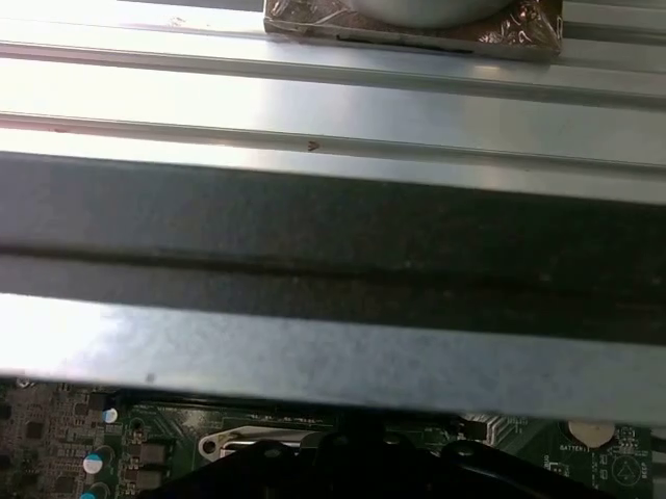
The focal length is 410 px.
What is the distance between pixel <48, 120> and pixel <309, 419>, measured point to point?
(A) 20.2 cm
(B) 7.7 cm
(C) 12.5 cm
(A) 20.2 cm
Give me the depth of pixel <48, 120>.
(A) 21.5 cm
(B) 37.9 cm
(C) 12.2 cm
(A) 21.5 cm
Pixel <149, 34> and pixel <309, 419>: which is further from the camera?
(A) pixel <149, 34>
(B) pixel <309, 419>
(A) pixel <149, 34>
Which has the larger depth value, pixel <86, 75> or pixel <137, 449>?
(A) pixel <137, 449>
(B) pixel <86, 75>
(B) pixel <86, 75>
Work out how far pixel <497, 17> is from the camera's viewpoint.
(A) 5.0 cm
(B) 8.2 cm
(C) 13.4 cm
(D) 21.8 cm
(D) 21.8 cm
Distance of pixel <398, 114> from camera < 40 cm?
(A) Yes
(B) No
(A) Yes
